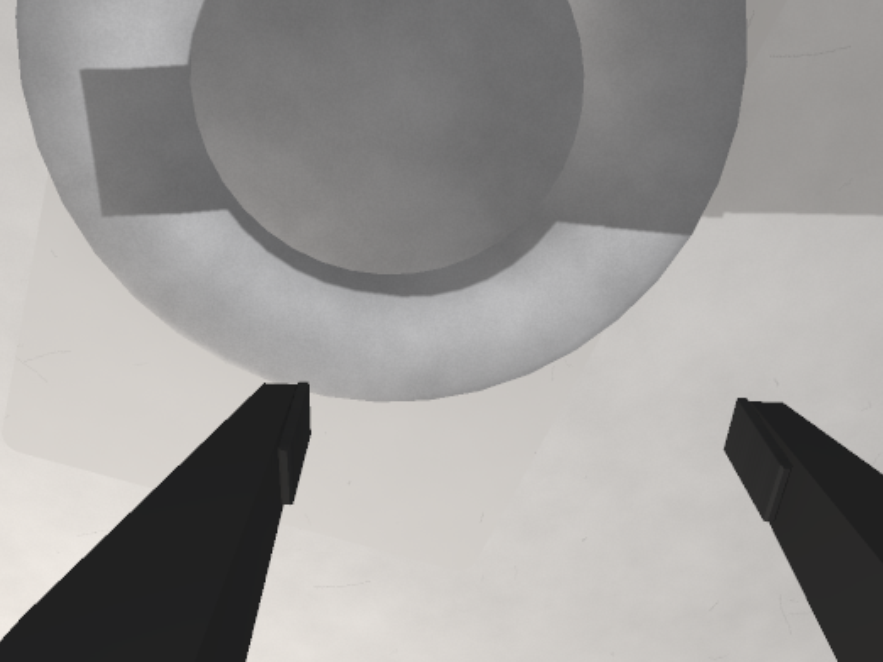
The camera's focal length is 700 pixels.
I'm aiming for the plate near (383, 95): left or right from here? Left.
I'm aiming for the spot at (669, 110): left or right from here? Right.
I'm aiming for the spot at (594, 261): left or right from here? Right.
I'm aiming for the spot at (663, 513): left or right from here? Right.
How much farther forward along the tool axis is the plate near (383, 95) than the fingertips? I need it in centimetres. Around 11 centimetres forward.
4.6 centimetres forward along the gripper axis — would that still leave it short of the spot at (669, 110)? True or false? True.
